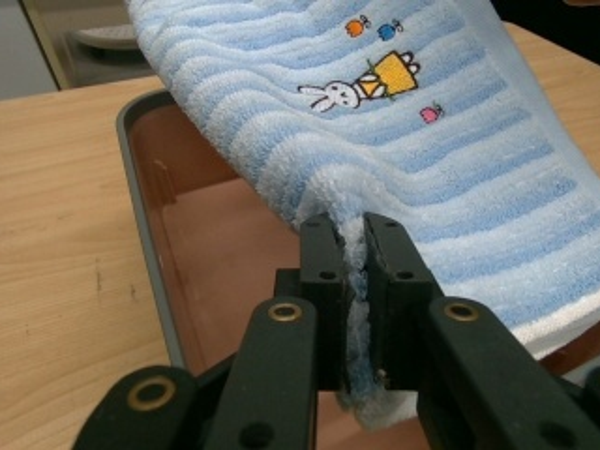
How far is the tray at 190,244 from where the picture was taken?
(A) 29.9 cm
(B) 43.4 cm
-> A
Depth to the spot at pixel 210,225, please.
(A) 46.4 cm
(B) 21.1 cm
(C) 69.0 cm
(D) 31.3 cm
-> D
Looking at this photo, is the spot at pixel 465,40 or the spot at pixel 72,240 farther from where the picture was taken?
(A) the spot at pixel 72,240
(B) the spot at pixel 465,40
-> A
What's the range from the camera to the spot at pixel 473,201?
(A) 8.2 cm
(B) 16.1 cm
-> B
distance camera the spot at pixel 422,190
(A) 16.4 cm
(B) 33.0 cm
(C) 66.4 cm
(D) 133.6 cm
-> A
If you stretched a string from the spot at pixel 374,413 straight to the tray at 190,244, how long would it be?
(A) 23.1 cm
(B) 68.9 cm
(C) 118.9 cm
(D) 39.9 cm
-> A
Would you say the spot at pixel 374,413 or the spot at pixel 552,284 is farther from the camera?
(A) the spot at pixel 374,413
(B) the spot at pixel 552,284
-> B
